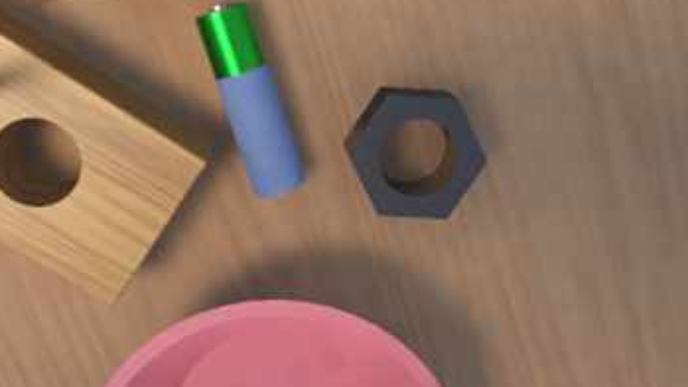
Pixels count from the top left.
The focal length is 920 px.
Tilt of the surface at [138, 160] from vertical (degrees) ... 90 deg
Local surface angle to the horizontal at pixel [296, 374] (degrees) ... 0 deg
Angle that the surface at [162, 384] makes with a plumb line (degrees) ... 29 deg
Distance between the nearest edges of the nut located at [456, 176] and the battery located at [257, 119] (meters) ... 0.013 m
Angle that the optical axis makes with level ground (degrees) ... 75 deg
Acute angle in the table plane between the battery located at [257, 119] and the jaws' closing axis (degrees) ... 74 deg
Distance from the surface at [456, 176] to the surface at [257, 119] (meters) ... 0.054 m
